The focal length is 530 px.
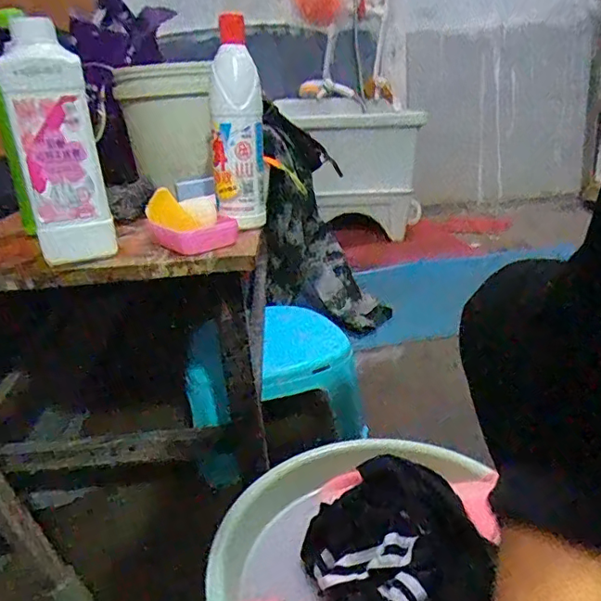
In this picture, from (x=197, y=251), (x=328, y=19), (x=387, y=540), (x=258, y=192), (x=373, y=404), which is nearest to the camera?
(x=387, y=540)

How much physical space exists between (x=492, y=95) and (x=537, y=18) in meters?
0.315

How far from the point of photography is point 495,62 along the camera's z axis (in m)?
2.037

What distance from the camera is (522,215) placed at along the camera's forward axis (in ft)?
7.096

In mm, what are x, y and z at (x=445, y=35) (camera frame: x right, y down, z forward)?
(550, -1002, 2006)

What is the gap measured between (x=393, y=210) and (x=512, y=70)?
72.6 cm

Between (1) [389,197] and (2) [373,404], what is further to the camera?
(1) [389,197]

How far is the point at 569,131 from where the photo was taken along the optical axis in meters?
2.131

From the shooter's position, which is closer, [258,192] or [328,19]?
[258,192]

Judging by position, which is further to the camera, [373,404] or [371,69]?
[371,69]

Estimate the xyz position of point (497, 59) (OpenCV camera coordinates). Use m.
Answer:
(0.756, -0.922, 2.031)

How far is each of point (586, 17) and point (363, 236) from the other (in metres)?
1.201

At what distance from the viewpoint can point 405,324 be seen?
4.660 feet

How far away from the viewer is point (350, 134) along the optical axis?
5.768ft

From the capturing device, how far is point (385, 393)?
45.83 inches

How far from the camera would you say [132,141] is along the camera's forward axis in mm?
803

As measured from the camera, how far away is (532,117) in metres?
2.123

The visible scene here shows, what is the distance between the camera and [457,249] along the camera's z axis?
7.224 ft

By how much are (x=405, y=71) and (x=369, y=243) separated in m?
0.682

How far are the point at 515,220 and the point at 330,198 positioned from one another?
2.781 feet

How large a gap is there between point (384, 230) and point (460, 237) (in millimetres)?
373

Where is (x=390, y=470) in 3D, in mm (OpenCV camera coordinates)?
(97, 182, 569)

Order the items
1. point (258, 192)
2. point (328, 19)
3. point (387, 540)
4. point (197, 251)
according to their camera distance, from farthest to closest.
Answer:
1. point (328, 19)
2. point (258, 192)
3. point (197, 251)
4. point (387, 540)
